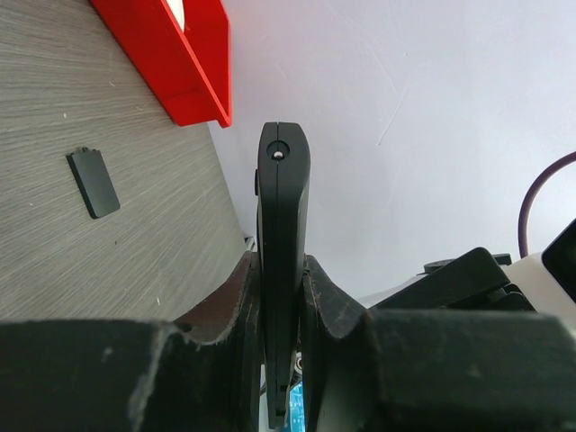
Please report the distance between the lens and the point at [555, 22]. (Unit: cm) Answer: approximately 60.3 cm
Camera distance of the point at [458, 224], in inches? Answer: approximately 29.4 in
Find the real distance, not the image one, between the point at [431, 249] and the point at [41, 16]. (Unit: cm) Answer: approximately 74.4 cm
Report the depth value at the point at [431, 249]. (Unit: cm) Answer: approximately 77.0 cm
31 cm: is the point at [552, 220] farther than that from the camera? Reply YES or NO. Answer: YES
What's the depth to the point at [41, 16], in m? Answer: approximately 0.289 m
